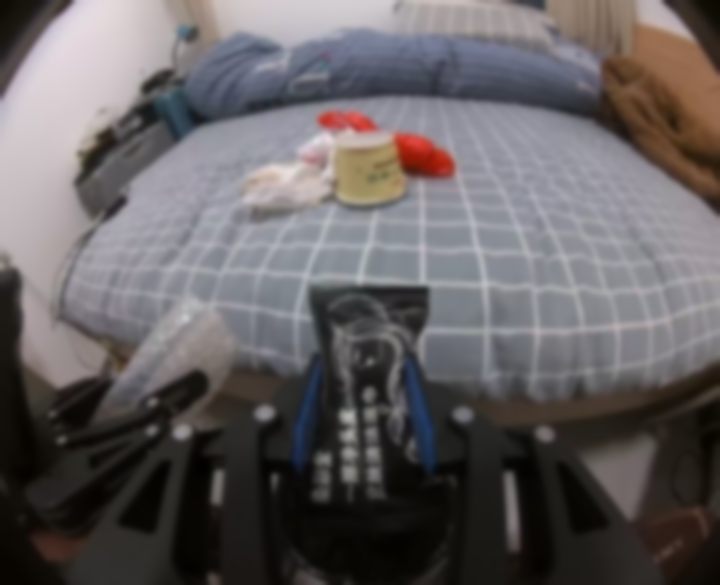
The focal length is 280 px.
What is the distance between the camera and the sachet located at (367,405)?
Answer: 10.3 centimetres
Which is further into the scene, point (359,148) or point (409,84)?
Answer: point (409,84)
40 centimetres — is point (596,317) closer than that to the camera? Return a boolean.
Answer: true
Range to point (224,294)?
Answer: 24.3 centimetres
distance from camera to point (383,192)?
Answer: 28.3 centimetres
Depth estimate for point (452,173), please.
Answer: 32.1 centimetres
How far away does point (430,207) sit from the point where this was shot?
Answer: 27.7 centimetres
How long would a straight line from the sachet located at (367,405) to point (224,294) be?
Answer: 20.1 centimetres
